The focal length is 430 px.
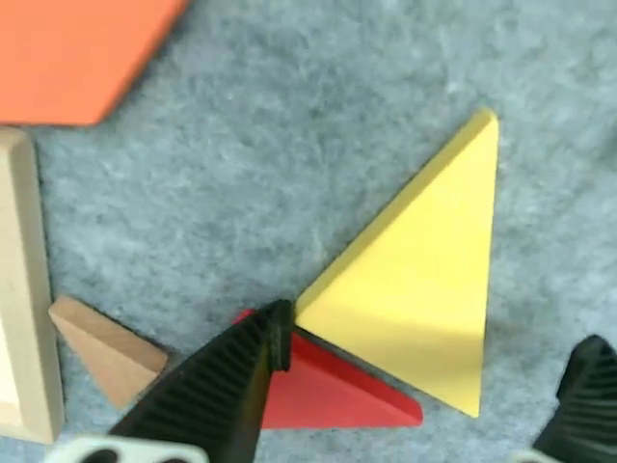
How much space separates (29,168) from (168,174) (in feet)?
0.099

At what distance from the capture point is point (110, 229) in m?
0.112

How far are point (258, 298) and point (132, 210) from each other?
40 mm

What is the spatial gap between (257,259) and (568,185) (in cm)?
7.6

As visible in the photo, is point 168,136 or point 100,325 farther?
point 100,325

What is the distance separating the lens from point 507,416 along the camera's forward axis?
145mm

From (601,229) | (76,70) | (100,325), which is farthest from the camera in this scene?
(100,325)

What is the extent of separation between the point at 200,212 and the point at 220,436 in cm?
5.2

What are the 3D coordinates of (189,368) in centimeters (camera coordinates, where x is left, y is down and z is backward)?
(2.8, 2.9, -9.2)

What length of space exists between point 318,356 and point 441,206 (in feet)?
0.200

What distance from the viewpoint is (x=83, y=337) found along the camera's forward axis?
12.3 cm

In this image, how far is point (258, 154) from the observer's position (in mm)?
97

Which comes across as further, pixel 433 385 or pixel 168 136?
pixel 433 385

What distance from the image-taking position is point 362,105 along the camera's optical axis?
90mm

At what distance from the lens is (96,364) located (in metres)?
0.129

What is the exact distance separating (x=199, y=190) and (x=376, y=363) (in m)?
0.067

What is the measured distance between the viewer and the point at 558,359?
0.128m

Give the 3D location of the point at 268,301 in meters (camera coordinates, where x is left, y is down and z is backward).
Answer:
(0.014, 0.020, -0.123)

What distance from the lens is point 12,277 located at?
0.110 metres

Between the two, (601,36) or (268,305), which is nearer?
(601,36)

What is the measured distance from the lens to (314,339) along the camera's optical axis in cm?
13.0

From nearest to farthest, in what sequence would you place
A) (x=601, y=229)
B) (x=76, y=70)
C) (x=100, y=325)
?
(x=76, y=70), (x=601, y=229), (x=100, y=325)

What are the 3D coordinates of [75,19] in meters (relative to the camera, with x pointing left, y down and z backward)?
(0.042, -0.036, -0.075)
